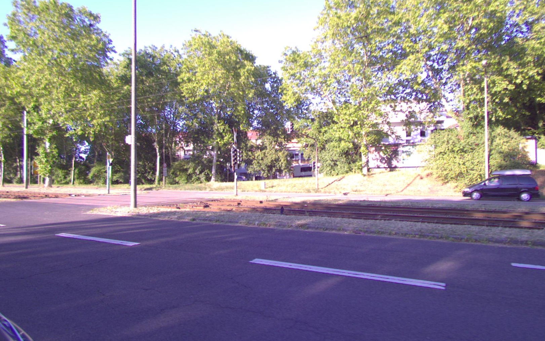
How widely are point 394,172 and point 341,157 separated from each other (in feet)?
21.2

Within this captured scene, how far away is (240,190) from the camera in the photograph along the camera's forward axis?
3747 cm

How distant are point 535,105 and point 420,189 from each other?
19122mm

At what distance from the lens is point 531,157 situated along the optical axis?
93.0ft

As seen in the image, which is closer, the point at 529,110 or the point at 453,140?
the point at 453,140

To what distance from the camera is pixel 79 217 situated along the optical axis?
12.7 m

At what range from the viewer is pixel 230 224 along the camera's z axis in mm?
10299

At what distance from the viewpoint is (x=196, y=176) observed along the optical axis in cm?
5558

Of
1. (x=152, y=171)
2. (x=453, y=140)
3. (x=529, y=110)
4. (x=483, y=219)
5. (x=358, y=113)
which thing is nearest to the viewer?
(x=483, y=219)

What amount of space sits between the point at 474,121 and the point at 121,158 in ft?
226

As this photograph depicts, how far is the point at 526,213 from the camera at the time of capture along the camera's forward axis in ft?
42.4

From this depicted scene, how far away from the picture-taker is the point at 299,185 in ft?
123

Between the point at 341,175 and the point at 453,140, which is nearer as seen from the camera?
the point at 453,140

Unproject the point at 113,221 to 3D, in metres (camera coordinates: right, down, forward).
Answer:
(-5.26, 1.66, 11.34)

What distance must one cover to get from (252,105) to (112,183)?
2601cm

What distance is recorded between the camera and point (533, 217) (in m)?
12.8

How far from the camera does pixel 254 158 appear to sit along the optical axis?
151 ft

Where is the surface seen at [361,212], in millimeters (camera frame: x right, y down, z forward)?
(3924, 1789, 14623)

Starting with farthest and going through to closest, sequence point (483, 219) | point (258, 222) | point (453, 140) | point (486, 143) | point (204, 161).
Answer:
point (204, 161) > point (453, 140) > point (486, 143) > point (483, 219) > point (258, 222)

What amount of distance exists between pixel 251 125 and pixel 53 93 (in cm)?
2452

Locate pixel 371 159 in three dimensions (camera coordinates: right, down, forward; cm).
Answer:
(1237, -132, 4120)

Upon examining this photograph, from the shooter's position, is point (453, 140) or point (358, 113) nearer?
point (453, 140)

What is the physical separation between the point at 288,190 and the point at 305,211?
2040 centimetres
